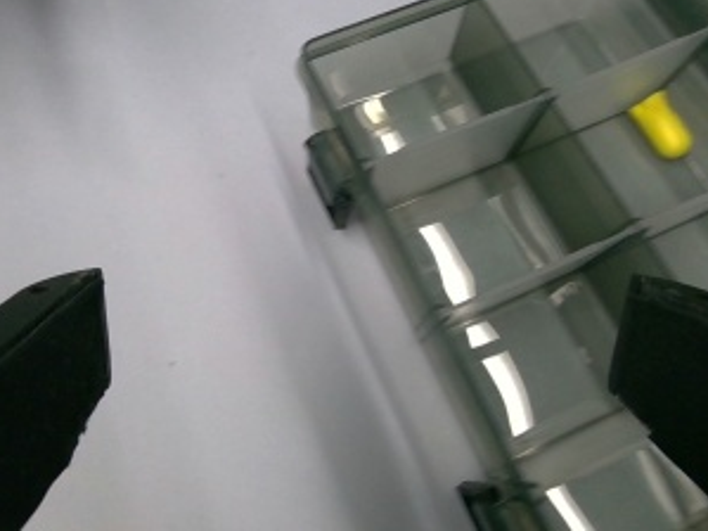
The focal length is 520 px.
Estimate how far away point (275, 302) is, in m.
0.185
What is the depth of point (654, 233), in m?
0.179
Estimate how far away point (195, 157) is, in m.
0.206
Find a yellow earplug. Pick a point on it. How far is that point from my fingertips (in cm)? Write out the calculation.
Where the fingertips would meet: at (347, 276), depth ≈ 11.2 cm
Yellow earplug: at (661, 124), depth ≈ 18.9 cm
Forward = object depth − fingertip depth = 18.9 − 11.2 = 7.7 cm
Right of the fingertips ≈ 12.2 cm
Down from the fingertips ≈ -5.2 cm
Straight-line distance = √(forward² + right² + down²) = √(7.7² + 12.2² + (-5.2)²) = 15.3 cm
